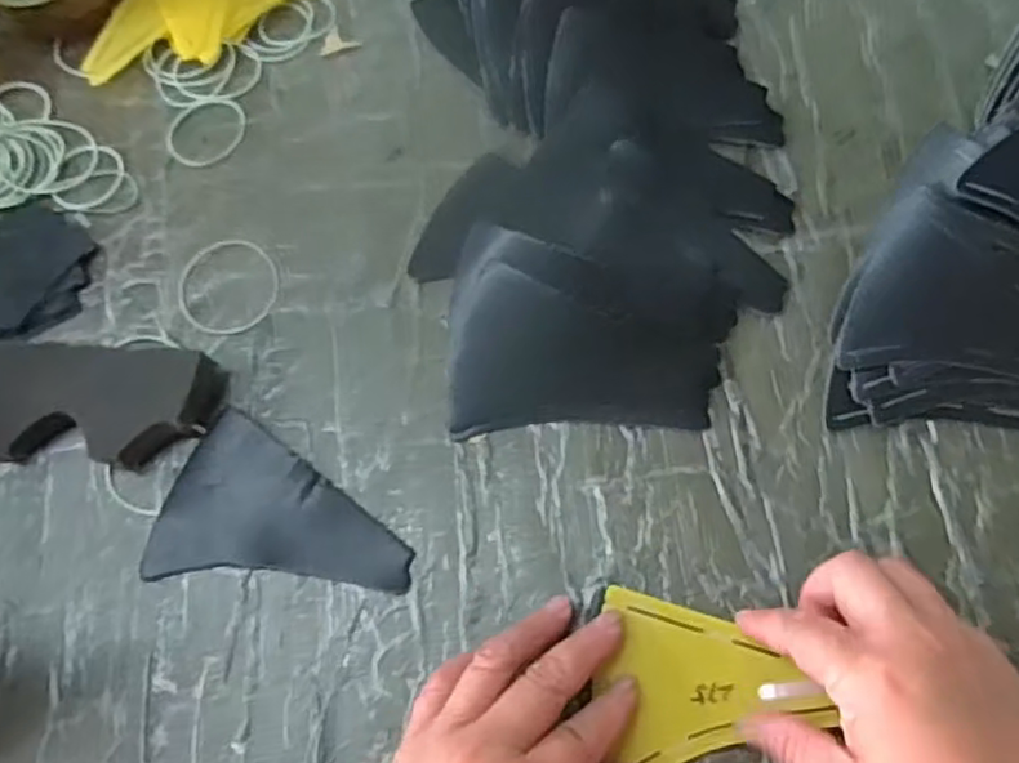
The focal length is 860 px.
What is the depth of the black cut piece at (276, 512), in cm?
40.8
